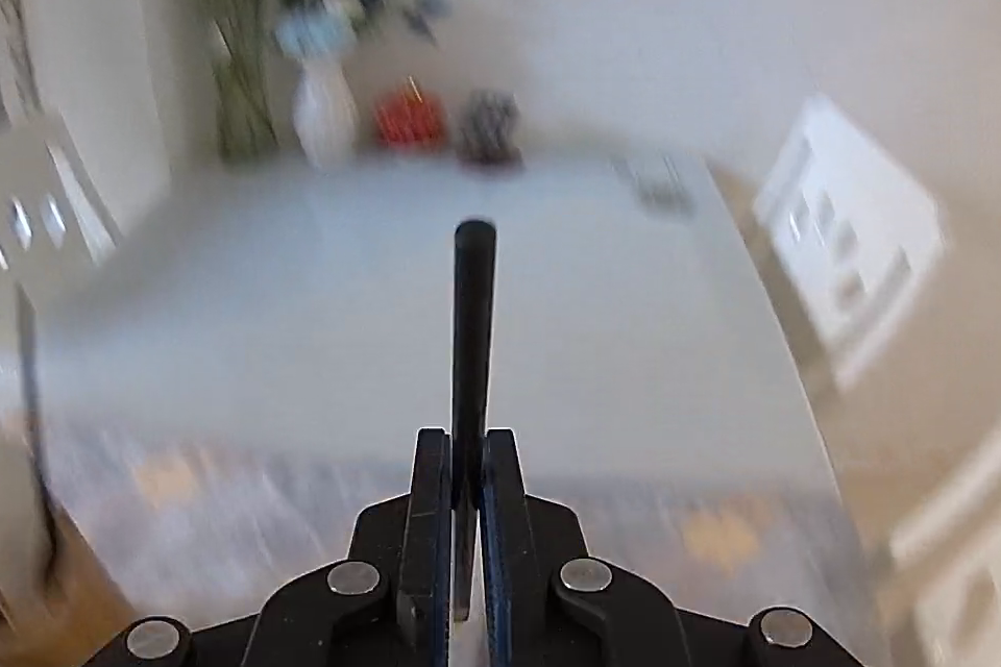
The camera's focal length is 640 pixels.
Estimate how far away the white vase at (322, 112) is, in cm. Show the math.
Physical size: about 9.3 cm
Edge pixels: (293, 117), (356, 108)
Size in the image = sqrt((356 - 293)^2 + (117 - 108)^2) = 64 px
Depth = focal length * physical size / size in the image = 640 * 9.3 / 64 = 93.0 cm
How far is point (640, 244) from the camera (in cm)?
72.3
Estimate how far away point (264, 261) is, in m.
0.70
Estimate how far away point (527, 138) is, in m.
0.97
